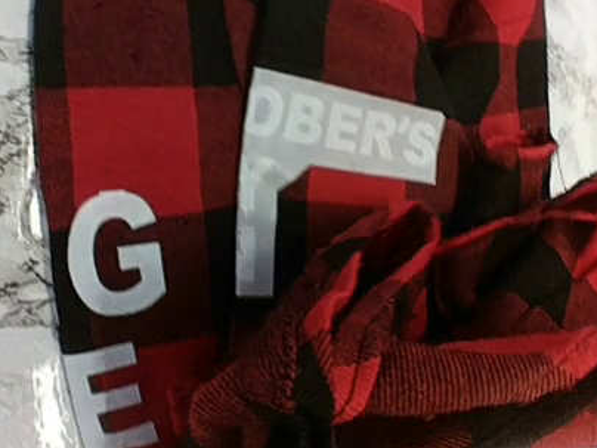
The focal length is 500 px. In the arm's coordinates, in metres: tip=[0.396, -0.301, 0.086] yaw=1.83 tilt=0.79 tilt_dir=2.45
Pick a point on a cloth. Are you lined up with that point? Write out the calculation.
Cloth: at (291, 22)
Spot straight below the gripper: (189, 328)
Offset right in the image ~ 0.034 m
Offset up in the image ~ 0.093 m
Image right, in the arm's axes = (cos(yaw), sin(yaw)) = (cos(1.83), sin(1.83)) = (-0.256, 0.967)
Image up, in the arm's axes = (-sin(yaw), cos(yaw)) = (-0.967, -0.256)
Move = offset right * image right + offset up * image up = 0.034 * (-0.256, 0.967) + 0.093 * (-0.967, -0.256) = (-0.099, 0.009) m
Goal = tip + move = (0.396, -0.301) + (-0.099, 0.009) = (0.297, -0.292) m
Length of the move = sqrt((-0.099)**2 + 0.009**2) = 0.099 m
Lined up (within 0.02 m)? 0.099 >= 0.02, so no
